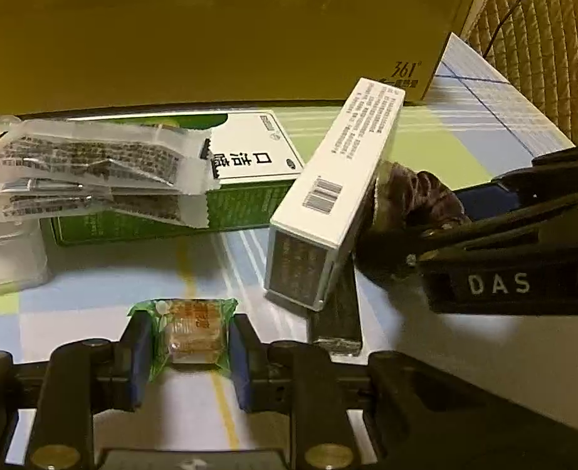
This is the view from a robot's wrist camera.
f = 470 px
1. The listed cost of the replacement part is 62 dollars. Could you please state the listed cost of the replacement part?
The listed cost of the replacement part is 62 dollars.
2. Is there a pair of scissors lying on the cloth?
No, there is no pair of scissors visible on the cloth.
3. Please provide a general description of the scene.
Several small packaged items, including a green and white carton, a white box and some clear wrapped packets, rest on a pale patterned cloth. A large yellowish-brown box stands behind them. Black gripper parts are visible in the foreground, and another black device marked "DAS" extends in from the right.
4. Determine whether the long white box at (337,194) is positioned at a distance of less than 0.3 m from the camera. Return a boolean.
True
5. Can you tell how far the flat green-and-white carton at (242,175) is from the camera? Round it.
About 0.19 m.
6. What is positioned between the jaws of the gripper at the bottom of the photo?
A small item in a clear, green-edged wrapper is between the jaws of the gripper.
